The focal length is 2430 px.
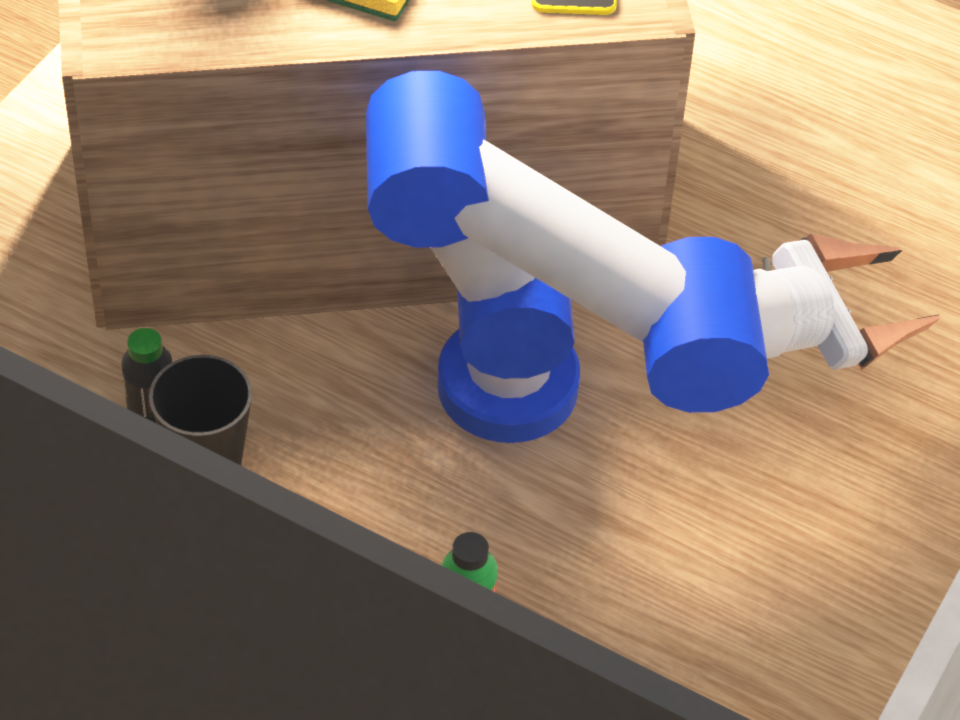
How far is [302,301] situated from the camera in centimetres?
227.8

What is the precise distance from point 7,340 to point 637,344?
23.12 inches

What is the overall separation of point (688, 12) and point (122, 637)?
0.726m

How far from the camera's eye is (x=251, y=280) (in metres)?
2.245

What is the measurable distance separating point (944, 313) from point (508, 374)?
45.8cm

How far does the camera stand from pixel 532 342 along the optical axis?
2.107 meters

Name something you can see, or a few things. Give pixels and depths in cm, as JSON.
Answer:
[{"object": "bottle", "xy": [143, 369], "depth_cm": 214.6}]

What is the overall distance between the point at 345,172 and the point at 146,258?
0.671 ft

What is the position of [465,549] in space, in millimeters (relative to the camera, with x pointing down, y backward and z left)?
(156, -2005, 12)

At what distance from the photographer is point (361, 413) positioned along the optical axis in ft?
7.286

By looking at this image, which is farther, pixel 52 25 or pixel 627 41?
pixel 52 25

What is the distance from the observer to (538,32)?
207.0cm

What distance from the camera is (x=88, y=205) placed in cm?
214.3

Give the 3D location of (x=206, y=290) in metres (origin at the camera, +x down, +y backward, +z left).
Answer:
(-0.064, -2.247, 0.253)

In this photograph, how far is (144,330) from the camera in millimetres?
2149

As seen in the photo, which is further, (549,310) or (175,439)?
(549,310)

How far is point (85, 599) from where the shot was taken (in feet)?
5.967

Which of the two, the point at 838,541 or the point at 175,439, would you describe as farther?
the point at 838,541
